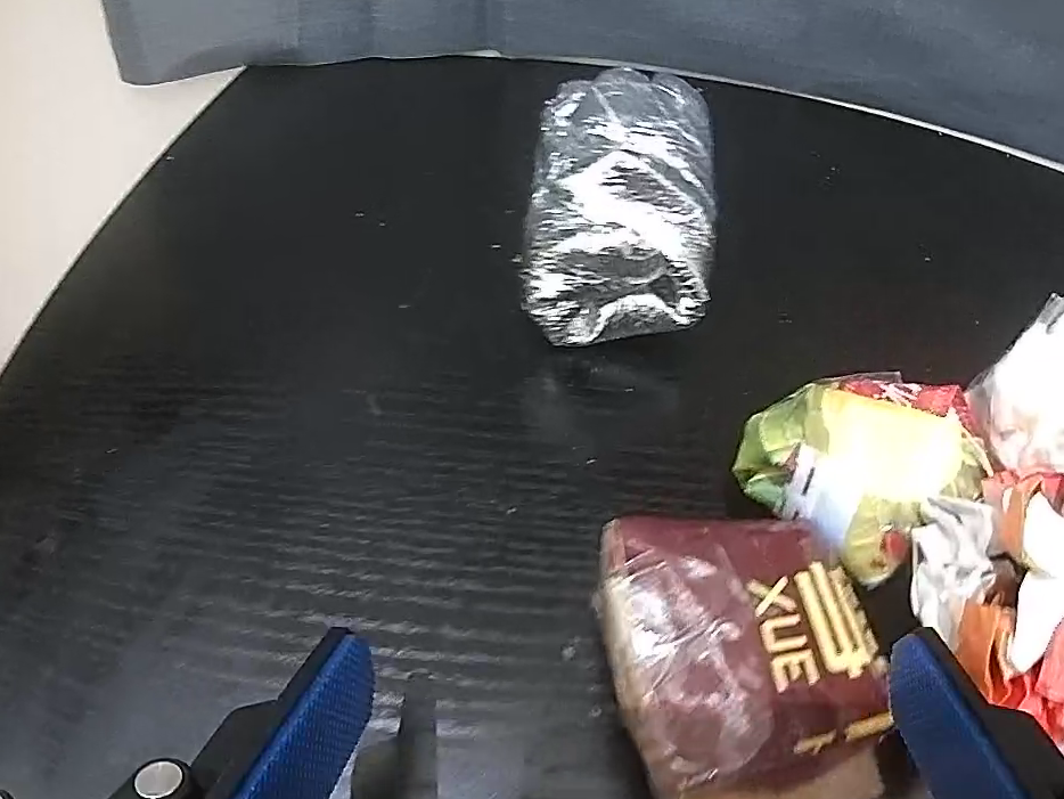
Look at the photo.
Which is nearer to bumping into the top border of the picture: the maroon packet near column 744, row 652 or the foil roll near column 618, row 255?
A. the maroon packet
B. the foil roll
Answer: B.
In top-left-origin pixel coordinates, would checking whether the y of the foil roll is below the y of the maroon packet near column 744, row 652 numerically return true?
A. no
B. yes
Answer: B.
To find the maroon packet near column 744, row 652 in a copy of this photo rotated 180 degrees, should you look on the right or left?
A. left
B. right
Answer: A.
